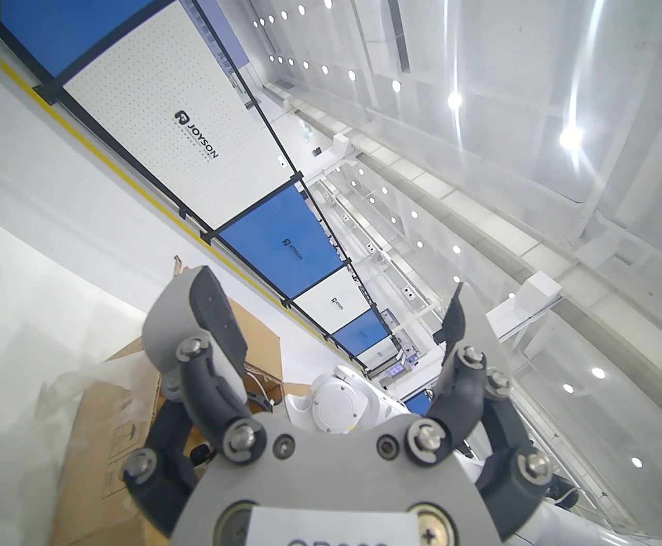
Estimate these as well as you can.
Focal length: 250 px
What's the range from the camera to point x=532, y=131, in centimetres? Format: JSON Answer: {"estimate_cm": 472.1}
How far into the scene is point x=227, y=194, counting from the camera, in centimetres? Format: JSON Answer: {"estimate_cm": 232.8}
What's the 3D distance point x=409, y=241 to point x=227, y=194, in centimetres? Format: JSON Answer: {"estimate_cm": 706.3}
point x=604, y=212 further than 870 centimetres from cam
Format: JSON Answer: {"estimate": false}
